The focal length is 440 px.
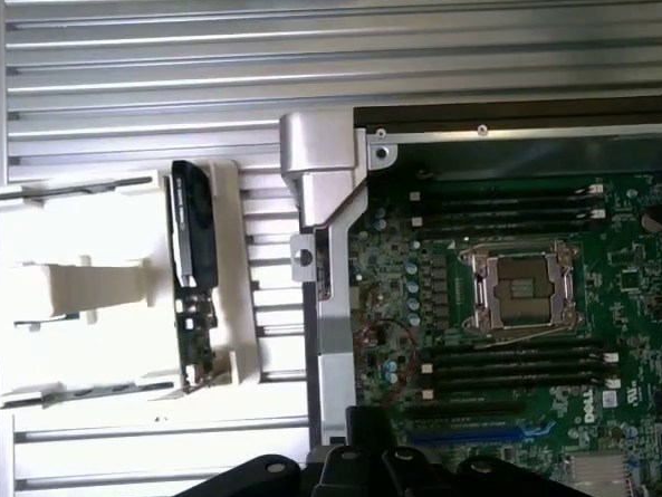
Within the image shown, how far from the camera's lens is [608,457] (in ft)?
1.16

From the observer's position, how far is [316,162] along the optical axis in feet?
0.71

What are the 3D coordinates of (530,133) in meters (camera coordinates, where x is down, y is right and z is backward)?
(-0.057, 0.099, -0.217)

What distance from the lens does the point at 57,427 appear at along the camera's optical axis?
0.37 meters

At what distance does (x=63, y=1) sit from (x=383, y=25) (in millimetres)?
290

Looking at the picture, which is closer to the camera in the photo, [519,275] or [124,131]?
[519,275]

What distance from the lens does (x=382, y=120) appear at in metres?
0.22

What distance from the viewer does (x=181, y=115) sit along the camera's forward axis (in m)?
0.39

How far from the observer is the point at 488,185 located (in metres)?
0.37

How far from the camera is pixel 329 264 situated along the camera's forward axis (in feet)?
0.75

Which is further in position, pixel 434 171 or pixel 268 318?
pixel 268 318

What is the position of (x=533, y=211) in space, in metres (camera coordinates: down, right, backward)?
(-0.031, 0.169, -0.364)

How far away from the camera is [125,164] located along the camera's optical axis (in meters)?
0.39

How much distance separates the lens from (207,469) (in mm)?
369

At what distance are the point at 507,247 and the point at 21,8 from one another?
47.8 cm

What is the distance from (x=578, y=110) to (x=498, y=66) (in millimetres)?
197

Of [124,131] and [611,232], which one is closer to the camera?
[611,232]

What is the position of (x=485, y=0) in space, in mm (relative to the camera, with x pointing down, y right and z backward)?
(-223, 139, -394)

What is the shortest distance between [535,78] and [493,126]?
0.709 ft

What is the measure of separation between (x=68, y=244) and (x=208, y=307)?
0.487 ft

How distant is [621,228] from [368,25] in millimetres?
280
